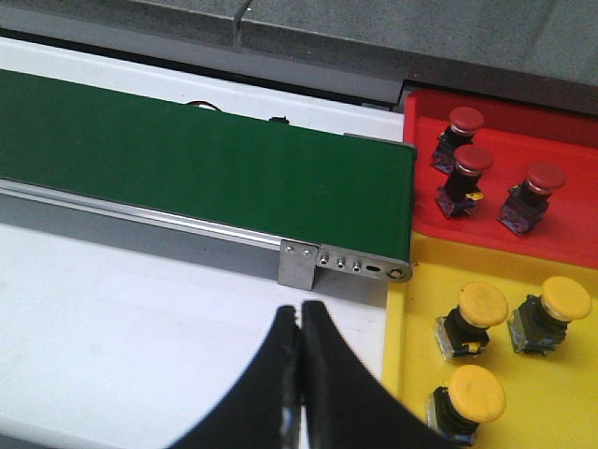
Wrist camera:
| more distant: pixel (435, 261) or pixel (597, 158) | pixel (597, 158) |
| pixel (153, 188)/pixel (417, 92) closer to camera | pixel (153, 188) |
| depth reading for pixel (249, 144) | 18 inches |
| depth of pixel (328, 408) | 3 inches |
